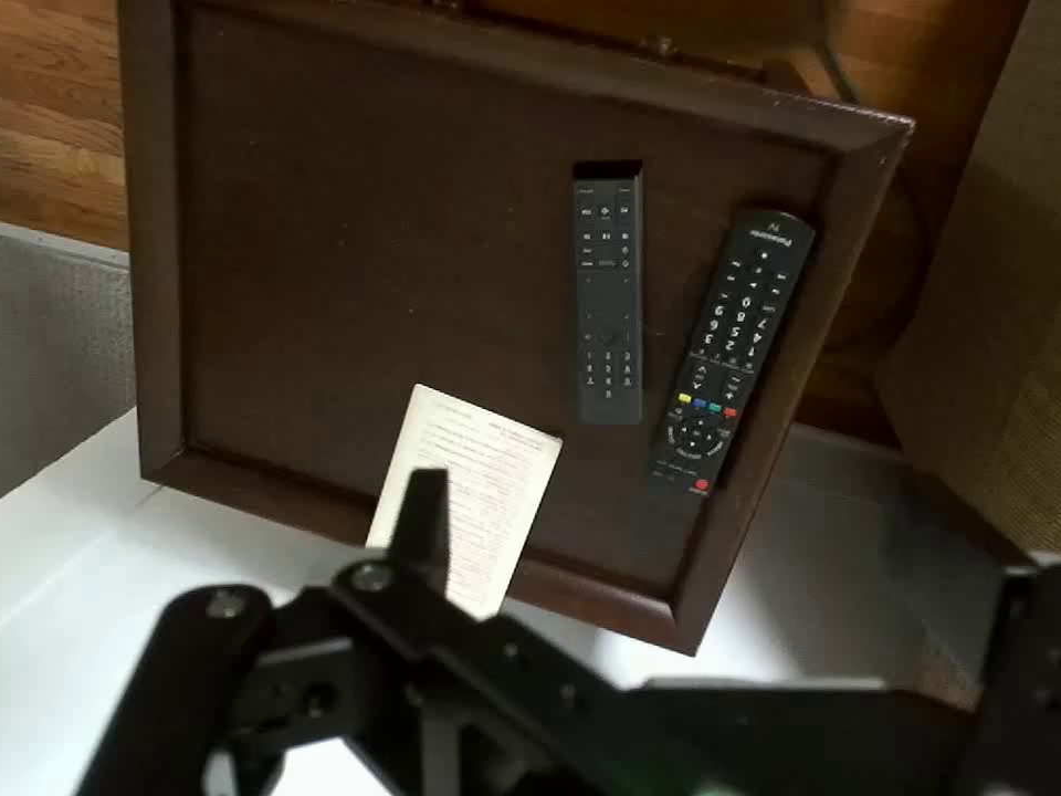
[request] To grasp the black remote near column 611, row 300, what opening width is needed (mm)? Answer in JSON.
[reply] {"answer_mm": 44}
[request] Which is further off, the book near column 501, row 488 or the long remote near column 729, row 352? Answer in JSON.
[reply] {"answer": "book"}
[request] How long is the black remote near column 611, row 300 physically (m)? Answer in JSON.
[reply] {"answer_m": 0.180}
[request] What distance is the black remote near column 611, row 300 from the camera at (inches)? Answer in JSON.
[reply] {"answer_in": 21.5}
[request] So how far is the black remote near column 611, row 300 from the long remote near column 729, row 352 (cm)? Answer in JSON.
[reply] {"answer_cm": 8.5}
